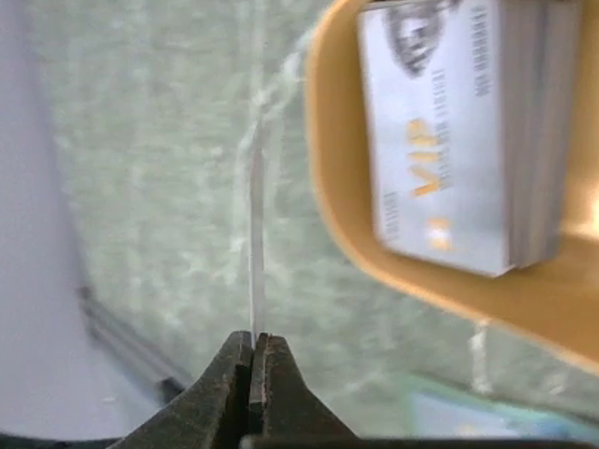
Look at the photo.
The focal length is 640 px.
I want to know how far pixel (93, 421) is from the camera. 750 millimeters
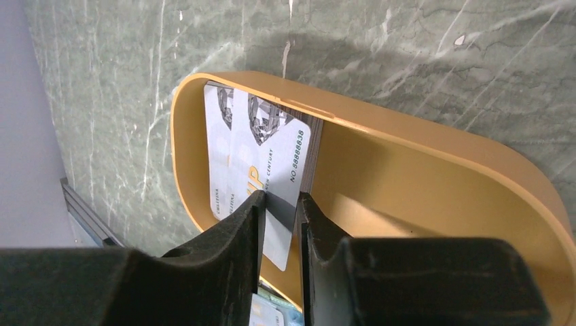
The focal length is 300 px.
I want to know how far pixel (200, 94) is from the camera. 166 millimeters
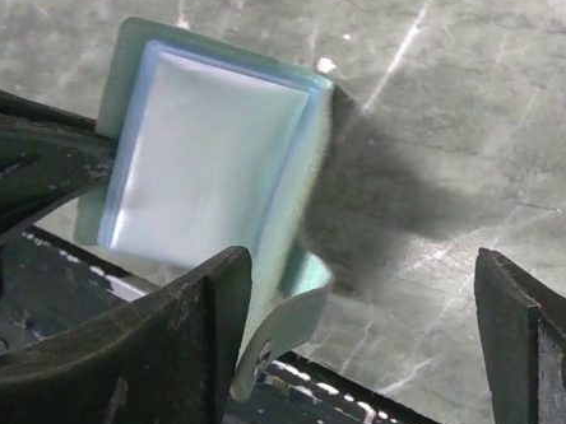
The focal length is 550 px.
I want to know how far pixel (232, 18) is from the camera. 254 millimeters
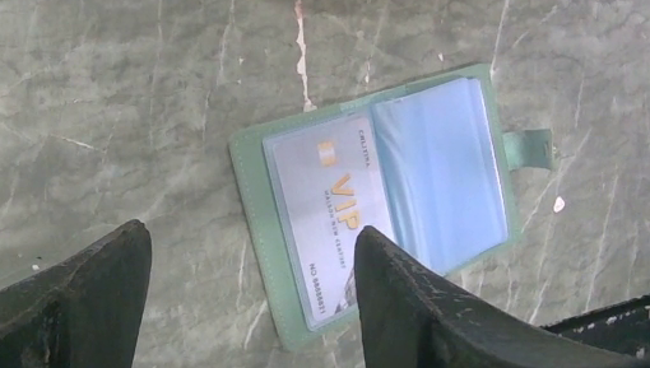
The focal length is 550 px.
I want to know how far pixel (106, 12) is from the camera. 214 millimeters
